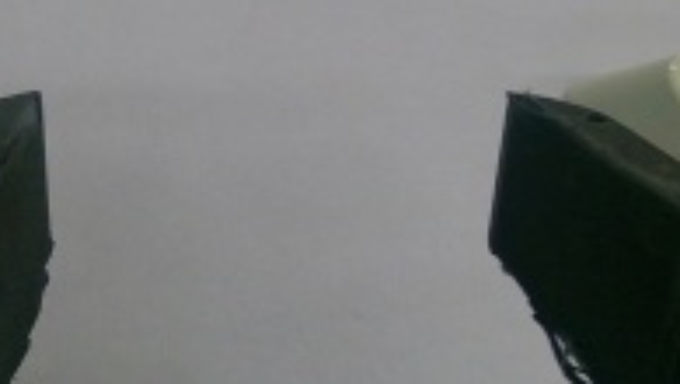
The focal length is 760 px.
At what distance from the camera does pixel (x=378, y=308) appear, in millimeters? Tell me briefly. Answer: Estimated at 156 millimeters.
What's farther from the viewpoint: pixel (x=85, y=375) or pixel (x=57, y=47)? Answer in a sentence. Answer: The farther one is pixel (x=57, y=47).
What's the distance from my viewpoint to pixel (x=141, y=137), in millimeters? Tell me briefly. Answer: Maybe 159 millimeters.
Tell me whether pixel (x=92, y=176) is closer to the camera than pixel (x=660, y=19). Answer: yes
